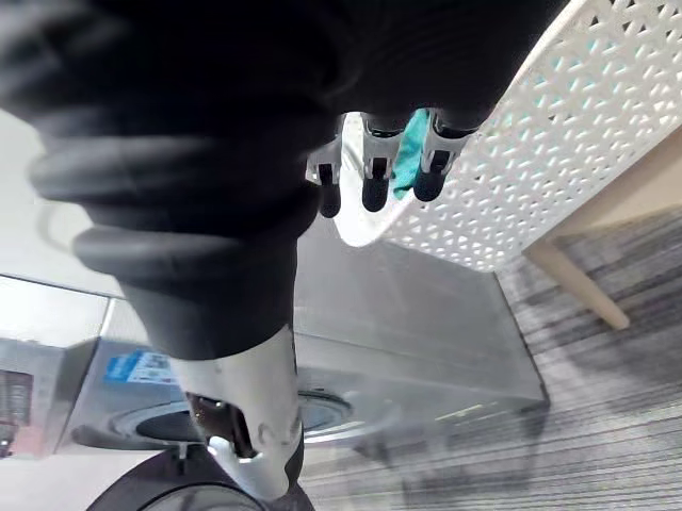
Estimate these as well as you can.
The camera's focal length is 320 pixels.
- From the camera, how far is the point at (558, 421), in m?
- 0.522 m.
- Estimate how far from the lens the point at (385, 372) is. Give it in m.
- 0.335 m.
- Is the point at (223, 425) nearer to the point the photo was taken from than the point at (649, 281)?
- Yep.
